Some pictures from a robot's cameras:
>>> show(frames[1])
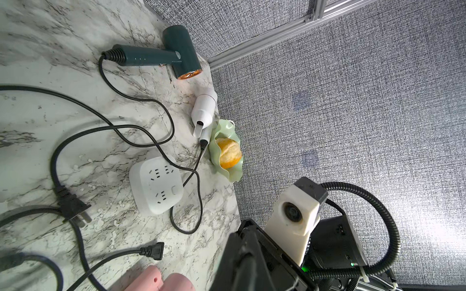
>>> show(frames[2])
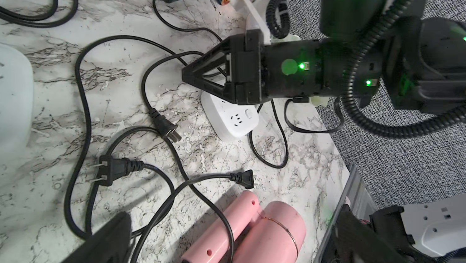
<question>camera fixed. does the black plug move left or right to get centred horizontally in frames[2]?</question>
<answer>right</answer>
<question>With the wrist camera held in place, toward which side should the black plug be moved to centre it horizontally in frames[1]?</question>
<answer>right</answer>
